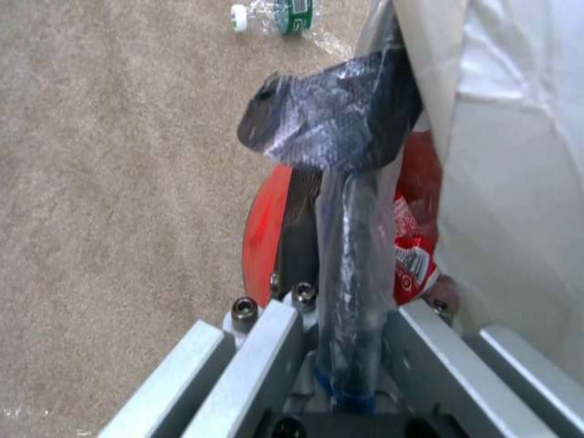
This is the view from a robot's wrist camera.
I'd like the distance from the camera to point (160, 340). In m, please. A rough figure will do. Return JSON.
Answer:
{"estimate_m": 0.37}
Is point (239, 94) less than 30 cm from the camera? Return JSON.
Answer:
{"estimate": false}
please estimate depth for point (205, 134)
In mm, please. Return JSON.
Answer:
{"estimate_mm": 475}
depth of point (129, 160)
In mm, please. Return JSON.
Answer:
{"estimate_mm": 423}
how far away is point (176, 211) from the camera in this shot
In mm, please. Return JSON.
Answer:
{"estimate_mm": 424}
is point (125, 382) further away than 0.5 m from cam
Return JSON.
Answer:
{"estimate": false}
